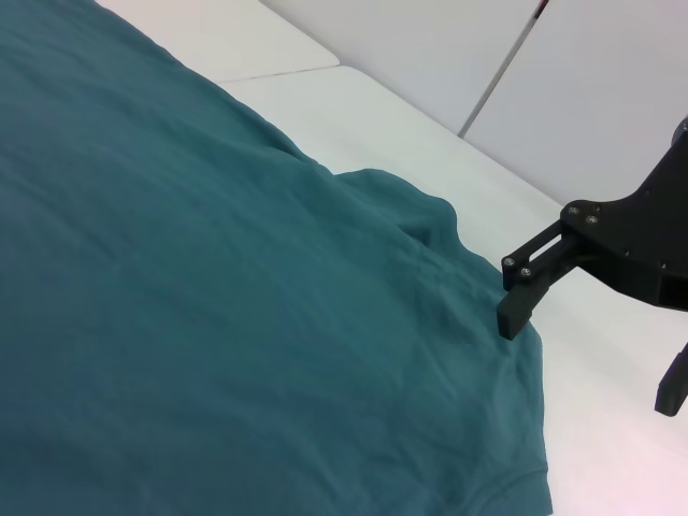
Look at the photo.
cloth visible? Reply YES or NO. YES
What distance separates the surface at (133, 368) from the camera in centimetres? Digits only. 31.3
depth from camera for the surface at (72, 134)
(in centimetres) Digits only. 43.8
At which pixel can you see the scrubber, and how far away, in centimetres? not found
